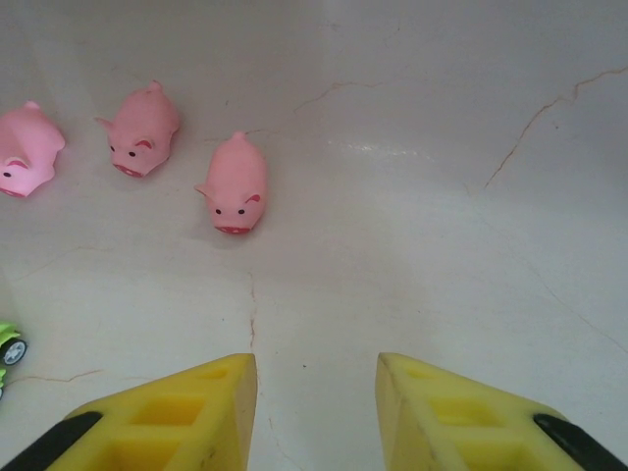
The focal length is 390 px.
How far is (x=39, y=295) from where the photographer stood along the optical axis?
0.658 feet

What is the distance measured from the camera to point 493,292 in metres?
0.194

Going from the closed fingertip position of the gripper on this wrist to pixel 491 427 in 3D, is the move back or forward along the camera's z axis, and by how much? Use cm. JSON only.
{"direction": "back", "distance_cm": 3.4}

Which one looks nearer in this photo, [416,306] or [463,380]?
[463,380]

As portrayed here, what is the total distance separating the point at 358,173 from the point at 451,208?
0.053 meters

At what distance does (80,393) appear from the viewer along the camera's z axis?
188mm

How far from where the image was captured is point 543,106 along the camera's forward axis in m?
0.219

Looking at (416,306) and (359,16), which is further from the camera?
(359,16)

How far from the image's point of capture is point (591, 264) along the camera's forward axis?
0.196 metres

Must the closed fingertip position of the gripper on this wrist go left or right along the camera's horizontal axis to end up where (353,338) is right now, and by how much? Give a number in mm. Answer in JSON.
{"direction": "right", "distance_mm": 19}

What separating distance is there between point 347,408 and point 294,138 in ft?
0.474

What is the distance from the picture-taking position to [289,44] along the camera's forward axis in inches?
9.24

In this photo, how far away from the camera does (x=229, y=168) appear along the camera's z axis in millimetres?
188

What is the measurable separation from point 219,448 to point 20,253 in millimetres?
204

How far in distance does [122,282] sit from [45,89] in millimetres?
133

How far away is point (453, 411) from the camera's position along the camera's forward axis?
0.235 ft

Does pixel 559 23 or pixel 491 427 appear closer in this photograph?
pixel 491 427

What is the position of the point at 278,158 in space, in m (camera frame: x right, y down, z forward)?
(-0.019, -0.043, 0.216)

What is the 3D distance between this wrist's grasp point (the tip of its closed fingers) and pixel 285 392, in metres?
0.102

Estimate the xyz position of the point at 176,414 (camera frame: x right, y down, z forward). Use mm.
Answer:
(-26, 34, 73)

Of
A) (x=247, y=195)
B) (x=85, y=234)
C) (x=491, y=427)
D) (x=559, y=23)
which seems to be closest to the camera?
(x=491, y=427)

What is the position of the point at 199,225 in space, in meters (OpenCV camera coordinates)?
(-0.061, -0.006, 0.208)

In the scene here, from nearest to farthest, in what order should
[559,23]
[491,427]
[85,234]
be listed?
[491,427] → [85,234] → [559,23]

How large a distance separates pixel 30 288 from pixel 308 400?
157 millimetres

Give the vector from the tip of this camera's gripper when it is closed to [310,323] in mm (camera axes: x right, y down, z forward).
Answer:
(-2, 10, 99)

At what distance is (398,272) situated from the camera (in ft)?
0.651

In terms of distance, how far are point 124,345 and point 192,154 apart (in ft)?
0.355
